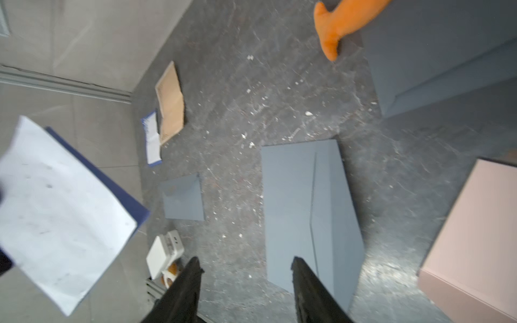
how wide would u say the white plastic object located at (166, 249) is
0.075 m, roughly.
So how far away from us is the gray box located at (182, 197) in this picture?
It's about 0.493 m away.
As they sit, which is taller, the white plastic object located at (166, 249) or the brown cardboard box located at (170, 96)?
It's the white plastic object.
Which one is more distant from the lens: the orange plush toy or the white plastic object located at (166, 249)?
It would be the white plastic object.
